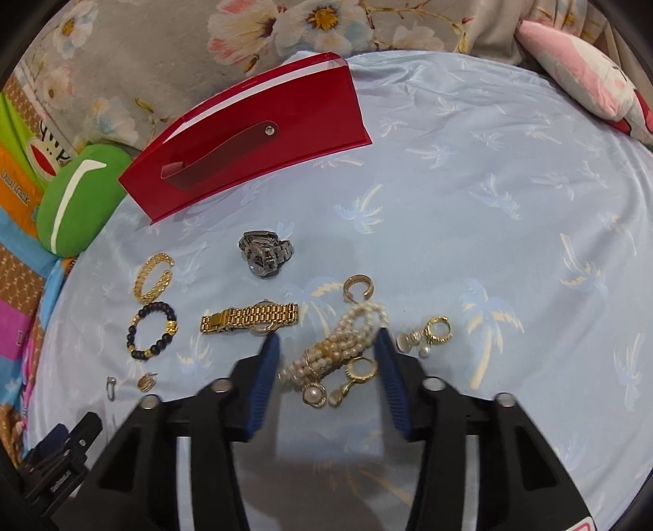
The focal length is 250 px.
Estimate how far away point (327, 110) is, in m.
0.213
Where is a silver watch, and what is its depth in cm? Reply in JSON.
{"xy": [264, 251], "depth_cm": 16.3}
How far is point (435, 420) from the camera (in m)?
0.057
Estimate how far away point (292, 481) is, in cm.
9.2
